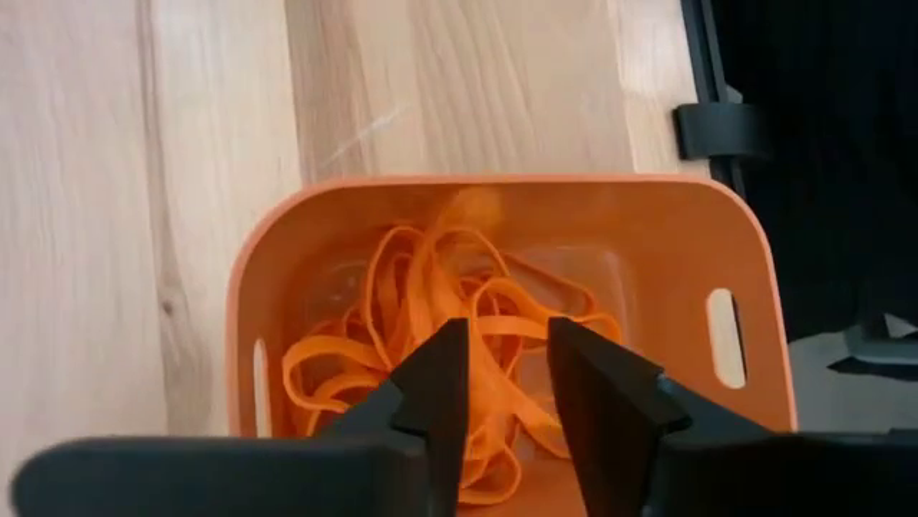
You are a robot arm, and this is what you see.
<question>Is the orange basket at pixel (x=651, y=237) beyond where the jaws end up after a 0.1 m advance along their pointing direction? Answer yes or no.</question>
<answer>No.</answer>
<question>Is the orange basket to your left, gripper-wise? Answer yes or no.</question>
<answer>No.</answer>
